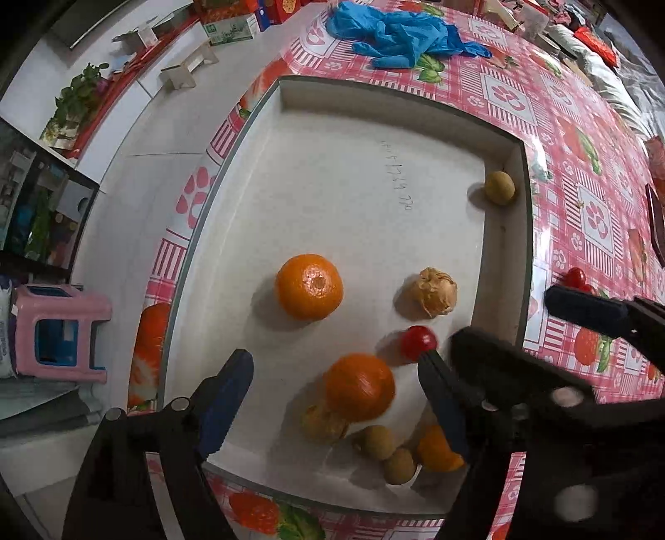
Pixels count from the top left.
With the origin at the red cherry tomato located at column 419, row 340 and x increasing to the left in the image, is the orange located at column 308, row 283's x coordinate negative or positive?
positive
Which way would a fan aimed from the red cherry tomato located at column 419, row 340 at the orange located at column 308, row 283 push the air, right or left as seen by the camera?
left
